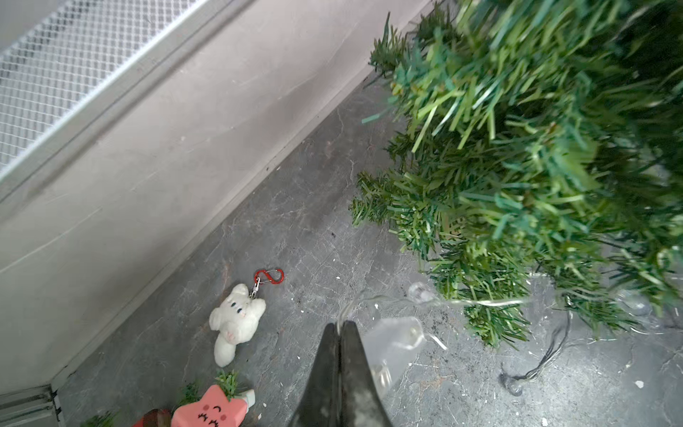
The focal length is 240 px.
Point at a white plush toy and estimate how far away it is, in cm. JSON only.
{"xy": [237, 321], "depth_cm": 34.6}
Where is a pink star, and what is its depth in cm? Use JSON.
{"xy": [211, 411], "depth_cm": 20.8}
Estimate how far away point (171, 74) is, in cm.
29.5
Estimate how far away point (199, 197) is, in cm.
42.9
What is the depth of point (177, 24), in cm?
17.7
